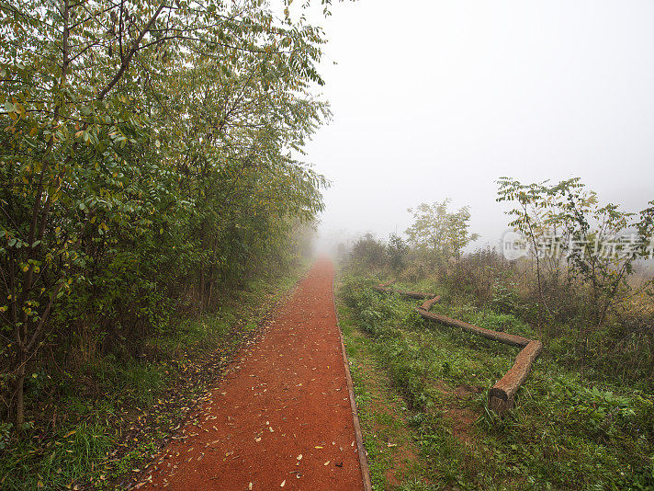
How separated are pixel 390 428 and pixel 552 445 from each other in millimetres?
2161

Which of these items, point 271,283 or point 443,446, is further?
point 271,283

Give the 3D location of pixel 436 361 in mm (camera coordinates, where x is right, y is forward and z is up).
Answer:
(2431, 5819, -2555)

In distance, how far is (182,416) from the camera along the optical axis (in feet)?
15.1

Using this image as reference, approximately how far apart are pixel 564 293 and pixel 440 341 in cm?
422

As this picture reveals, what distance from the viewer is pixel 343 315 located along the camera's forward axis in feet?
32.4

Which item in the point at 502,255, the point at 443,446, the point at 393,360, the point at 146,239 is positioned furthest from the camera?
the point at 502,255

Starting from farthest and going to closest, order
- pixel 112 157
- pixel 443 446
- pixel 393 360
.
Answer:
pixel 393 360 → pixel 443 446 → pixel 112 157

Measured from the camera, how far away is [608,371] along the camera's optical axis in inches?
204

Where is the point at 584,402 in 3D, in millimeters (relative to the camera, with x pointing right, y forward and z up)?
(4181, 4174, -2538)

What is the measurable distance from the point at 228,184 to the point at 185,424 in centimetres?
531

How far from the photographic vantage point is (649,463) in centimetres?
304

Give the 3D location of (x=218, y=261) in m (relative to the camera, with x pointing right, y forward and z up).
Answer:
(-2.96, 7.59, -0.45)

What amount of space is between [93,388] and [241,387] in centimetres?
230

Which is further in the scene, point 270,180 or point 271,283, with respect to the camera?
point 271,283

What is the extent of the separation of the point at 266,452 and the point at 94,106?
185 inches

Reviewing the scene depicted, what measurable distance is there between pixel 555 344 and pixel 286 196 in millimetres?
7858

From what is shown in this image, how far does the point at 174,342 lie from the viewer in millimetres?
6147

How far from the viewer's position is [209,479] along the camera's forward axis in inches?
136

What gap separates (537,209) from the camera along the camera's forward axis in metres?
7.56

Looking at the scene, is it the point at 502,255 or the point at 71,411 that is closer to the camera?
the point at 71,411

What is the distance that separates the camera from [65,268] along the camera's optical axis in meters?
4.02

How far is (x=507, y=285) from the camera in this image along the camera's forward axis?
934 centimetres
